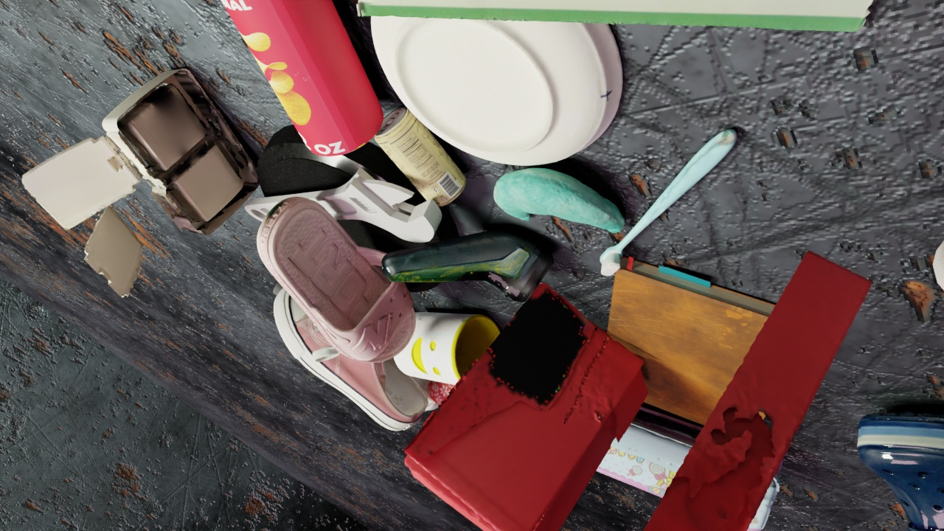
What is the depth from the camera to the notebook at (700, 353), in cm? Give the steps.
Edge pixels: (614, 276), (764, 326)
Physical size parallel to the image plane ≈ 14.6 cm
Size in pixels = √((764 − 614)² + (326 − 276)²) = 158 px
Focal length ≈ 680 px
Distance = focal length × physical size / size in pixels = 680 × 14.6 / 158 = 62.8 cm
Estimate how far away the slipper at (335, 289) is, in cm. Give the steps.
Edge pixels: (264, 218), (403, 349)
Physical size parallel to the image plane ≈ 18.3 cm
Size in pixels = √((403 − 264)² + (349 − 218)²) = 191 px
Distance = focal length × physical size / size in pixels = 680 × 18.3 / 191 = 65.2 cm
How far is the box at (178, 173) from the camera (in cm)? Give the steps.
Edge pixels: (62, 227), (221, 110)
Physical size parallel to the image plane ≈ 18.9 cm
Size in pixels = √((221 − 62)² + (227 − 110)²) = 197 px
Distance = focal length × physical size / size in pixels = 680 × 18.9 / 197 = 65.2 cm
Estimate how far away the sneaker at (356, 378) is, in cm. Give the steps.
Edge pixels: (273, 313), (422, 415)
Physical size parallel to the image plane ≈ 22.2 cm
Size in pixels = √((422 − 273)² + (415 − 313)²) = 181 px
Distance = focal length × physical size / size in pixels = 680 × 22.2 / 181 = 83.4 cm
